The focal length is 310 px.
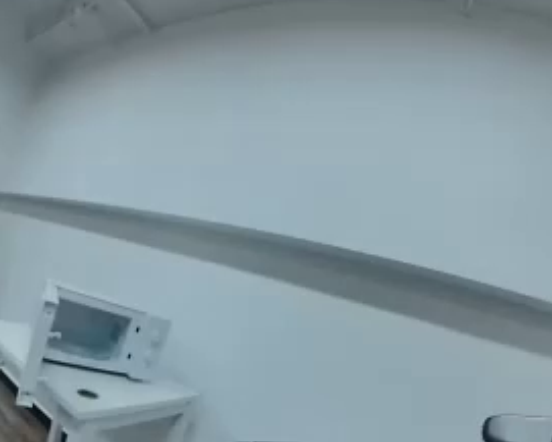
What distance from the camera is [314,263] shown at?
4.044 feet

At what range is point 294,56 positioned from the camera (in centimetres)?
158.2

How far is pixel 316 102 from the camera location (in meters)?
1.405

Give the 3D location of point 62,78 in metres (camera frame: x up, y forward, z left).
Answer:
(1.504, 2.610, 2.029)

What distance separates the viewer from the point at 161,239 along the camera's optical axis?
153.2 cm

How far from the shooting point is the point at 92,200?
5.450 feet

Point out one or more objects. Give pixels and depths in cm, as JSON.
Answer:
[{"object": "microwave", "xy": [102, 328], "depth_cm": 99.4}]

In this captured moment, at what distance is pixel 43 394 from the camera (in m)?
0.625

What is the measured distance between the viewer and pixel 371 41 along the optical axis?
4.815ft

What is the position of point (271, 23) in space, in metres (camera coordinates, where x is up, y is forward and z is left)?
(1.185, 1.766, 0.009)

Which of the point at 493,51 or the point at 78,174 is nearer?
the point at 493,51

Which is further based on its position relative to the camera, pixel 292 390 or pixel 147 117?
pixel 147 117

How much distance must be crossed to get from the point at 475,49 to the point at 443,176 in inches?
28.86

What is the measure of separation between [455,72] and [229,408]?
68.64 inches

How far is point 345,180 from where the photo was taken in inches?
47.47

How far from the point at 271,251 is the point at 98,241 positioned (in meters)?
1.119

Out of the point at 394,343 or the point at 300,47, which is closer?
the point at 394,343

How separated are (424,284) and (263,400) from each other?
0.765m
